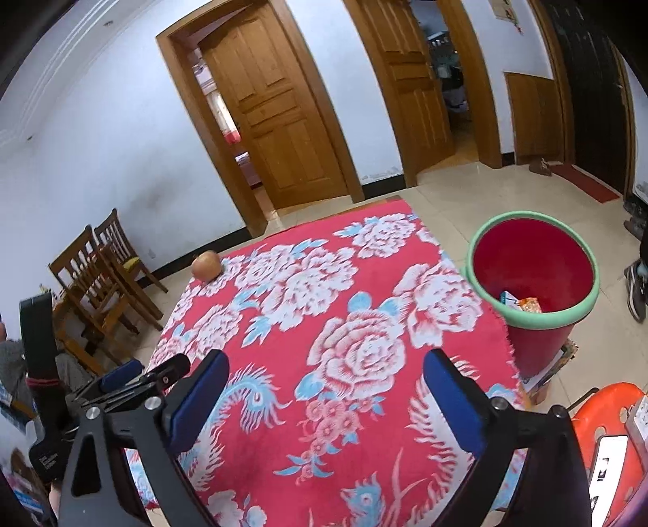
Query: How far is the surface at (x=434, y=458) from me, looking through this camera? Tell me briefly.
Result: The surface at (x=434, y=458) lies at roughly 15.4 cm from the camera.
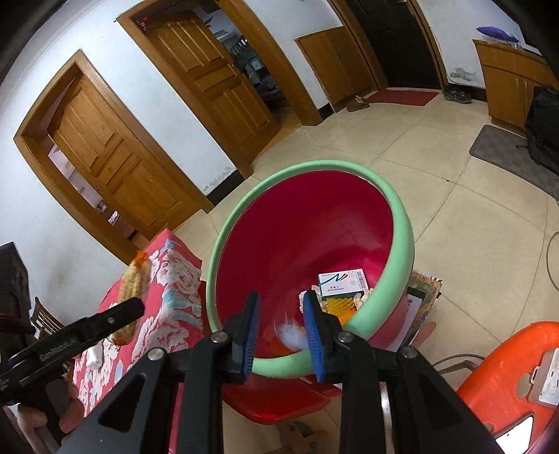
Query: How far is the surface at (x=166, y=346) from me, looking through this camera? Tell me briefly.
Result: The surface at (x=166, y=346) lies at roughly 17.7 cm from the camera.
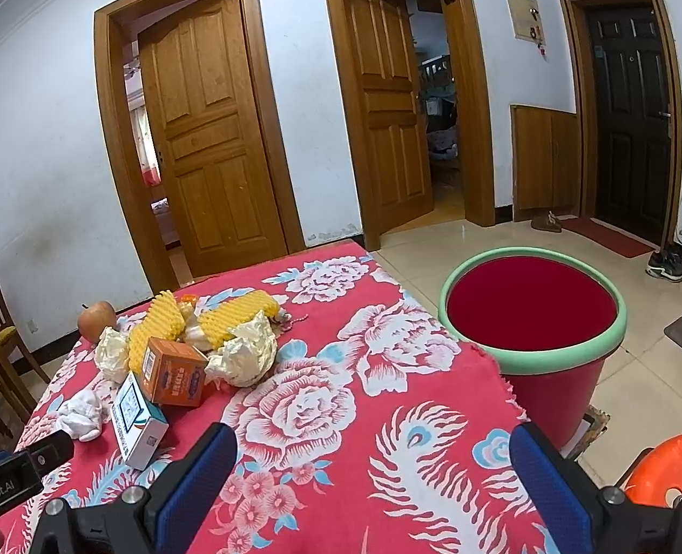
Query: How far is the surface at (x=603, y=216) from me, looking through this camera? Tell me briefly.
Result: The surface at (x=603, y=216) lies at roughly 210.4 cm from the camera.
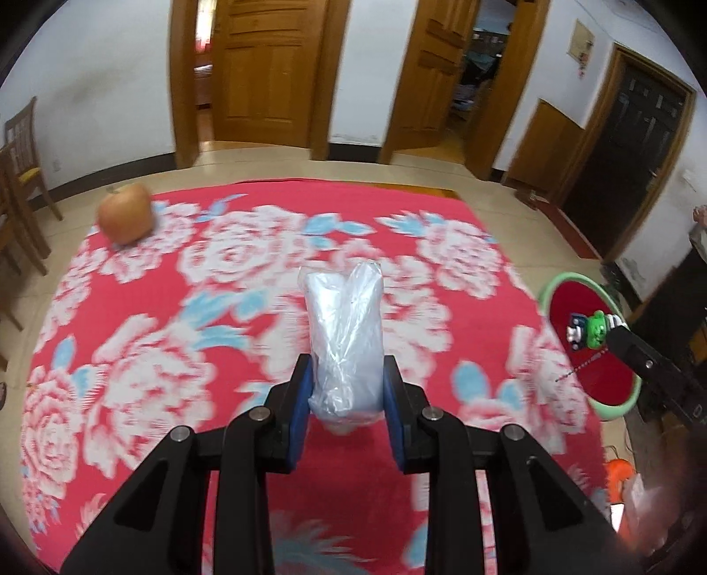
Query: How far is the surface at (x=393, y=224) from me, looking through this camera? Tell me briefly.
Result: The surface at (x=393, y=224) lies at roughly 30.5 cm from the camera.
